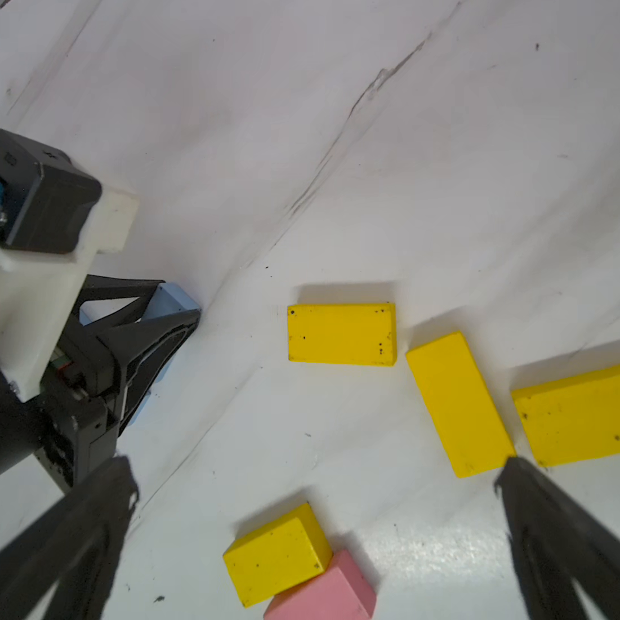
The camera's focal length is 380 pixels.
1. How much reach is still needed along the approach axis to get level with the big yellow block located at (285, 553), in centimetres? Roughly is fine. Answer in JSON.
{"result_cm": 6}
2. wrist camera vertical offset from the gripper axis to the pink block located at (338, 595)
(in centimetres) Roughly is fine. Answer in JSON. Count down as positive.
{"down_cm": 15}
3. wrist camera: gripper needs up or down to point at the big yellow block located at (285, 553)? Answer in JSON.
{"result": "down"}
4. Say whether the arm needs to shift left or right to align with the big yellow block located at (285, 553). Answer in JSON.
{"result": "left"}
